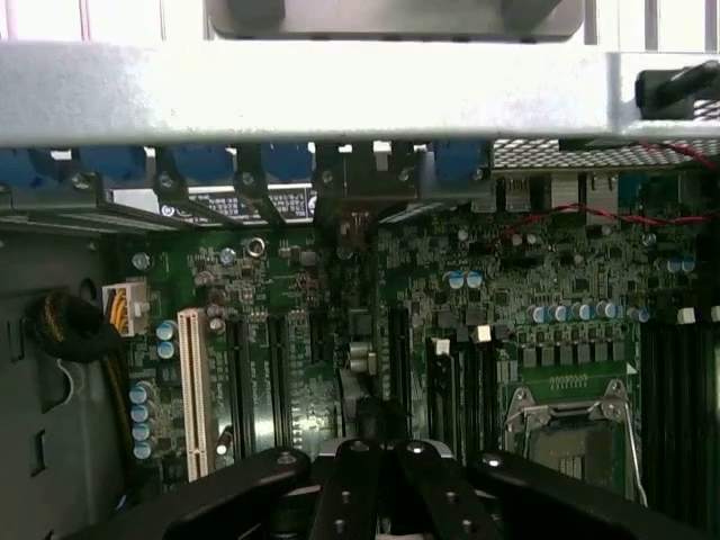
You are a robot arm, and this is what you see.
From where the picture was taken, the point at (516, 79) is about 3 inches away.
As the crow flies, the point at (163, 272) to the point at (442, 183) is 6 inches.
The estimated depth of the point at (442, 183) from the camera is 5 inches.
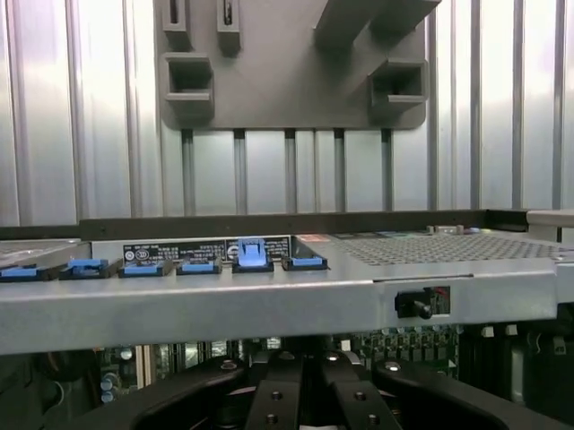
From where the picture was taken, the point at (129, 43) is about 10 inches away.
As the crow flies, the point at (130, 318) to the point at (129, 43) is 9 inches.
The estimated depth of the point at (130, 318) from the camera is 4 inches.
